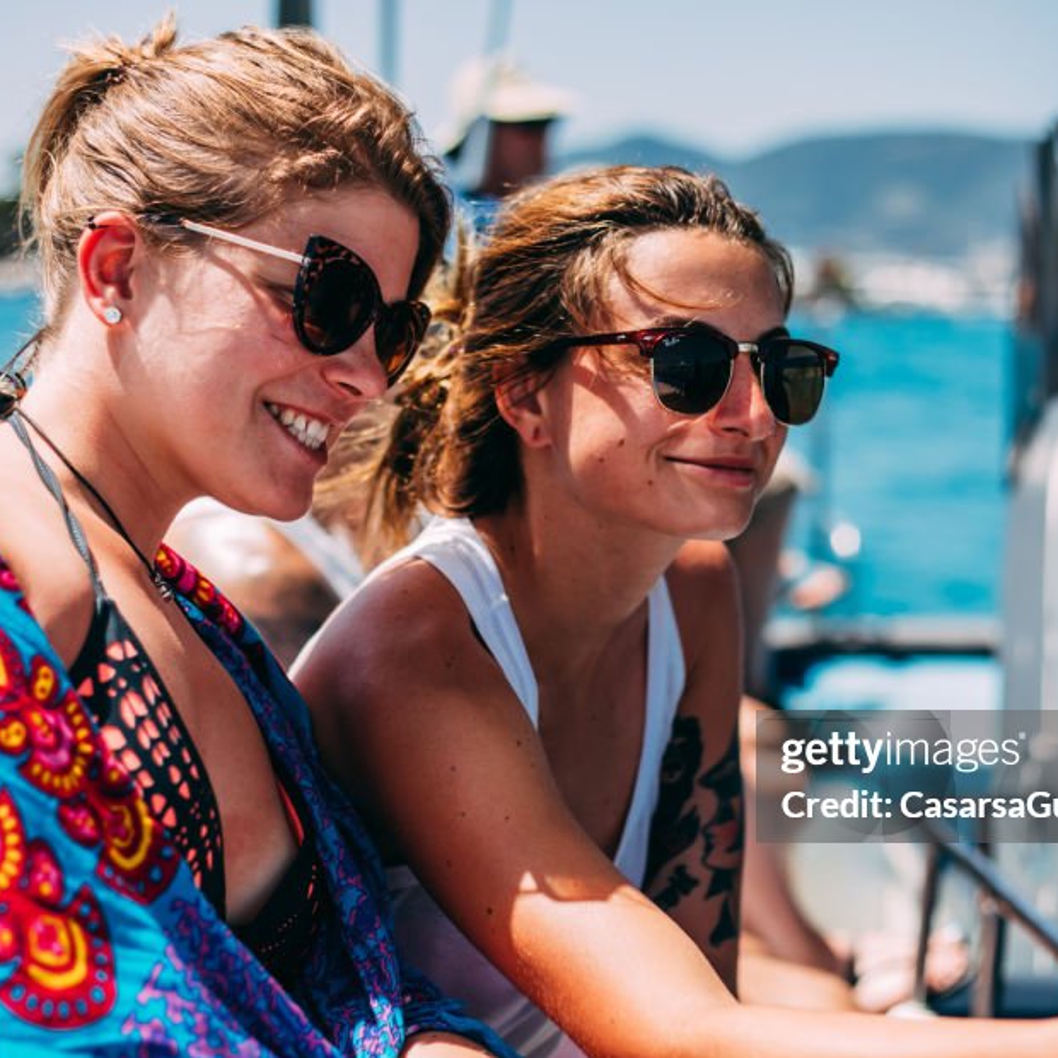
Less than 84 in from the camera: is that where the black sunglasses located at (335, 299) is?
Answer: yes
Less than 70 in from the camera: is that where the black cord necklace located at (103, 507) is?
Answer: yes
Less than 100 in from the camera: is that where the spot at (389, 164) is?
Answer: yes
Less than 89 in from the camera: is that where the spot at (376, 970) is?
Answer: yes
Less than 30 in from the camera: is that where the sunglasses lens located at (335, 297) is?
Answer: no
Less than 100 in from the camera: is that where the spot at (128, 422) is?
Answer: yes
